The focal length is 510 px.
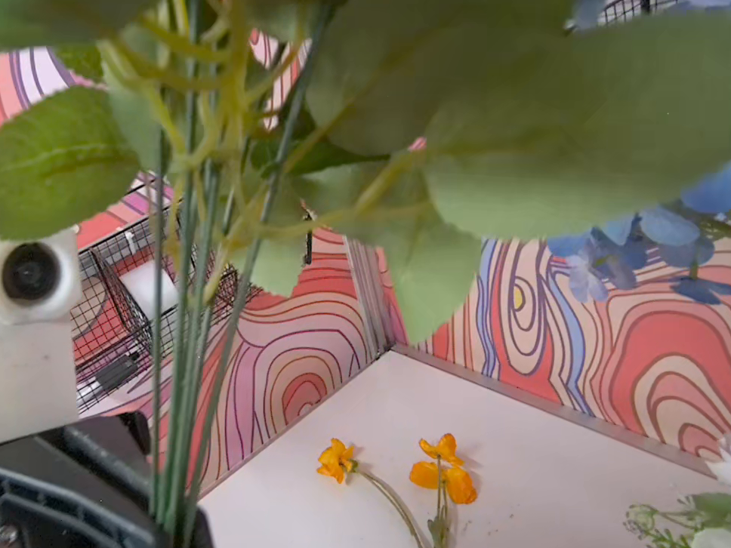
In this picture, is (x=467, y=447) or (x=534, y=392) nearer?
(x=467, y=447)

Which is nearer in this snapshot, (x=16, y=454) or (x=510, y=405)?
(x=16, y=454)

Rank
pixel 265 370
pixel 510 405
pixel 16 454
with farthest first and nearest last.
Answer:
pixel 265 370
pixel 510 405
pixel 16 454

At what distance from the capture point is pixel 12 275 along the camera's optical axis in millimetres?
152

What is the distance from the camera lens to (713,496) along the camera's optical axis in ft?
0.982

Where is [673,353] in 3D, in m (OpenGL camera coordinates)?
(0.324, -0.086, -0.653)

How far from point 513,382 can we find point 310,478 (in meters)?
0.335

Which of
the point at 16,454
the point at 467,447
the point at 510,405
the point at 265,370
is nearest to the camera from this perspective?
the point at 16,454

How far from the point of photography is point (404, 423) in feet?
2.553

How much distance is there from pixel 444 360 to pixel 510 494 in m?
0.291

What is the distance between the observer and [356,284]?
0.943 meters

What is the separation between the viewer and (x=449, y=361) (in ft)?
2.965

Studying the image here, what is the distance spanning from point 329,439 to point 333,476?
0.241 ft

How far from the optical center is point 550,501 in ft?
2.065

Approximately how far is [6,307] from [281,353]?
0.713 m

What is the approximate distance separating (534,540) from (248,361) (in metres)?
0.451

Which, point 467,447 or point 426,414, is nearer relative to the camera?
point 467,447

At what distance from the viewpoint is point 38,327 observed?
0.162m

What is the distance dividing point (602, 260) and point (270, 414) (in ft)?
2.194

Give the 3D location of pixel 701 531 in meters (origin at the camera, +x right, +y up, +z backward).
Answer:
(0.147, -0.111, -0.268)

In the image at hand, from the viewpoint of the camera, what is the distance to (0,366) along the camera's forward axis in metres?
0.150

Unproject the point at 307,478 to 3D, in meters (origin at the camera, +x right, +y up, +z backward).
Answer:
(-0.085, -0.276, -0.711)

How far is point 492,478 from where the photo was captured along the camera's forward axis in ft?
2.192
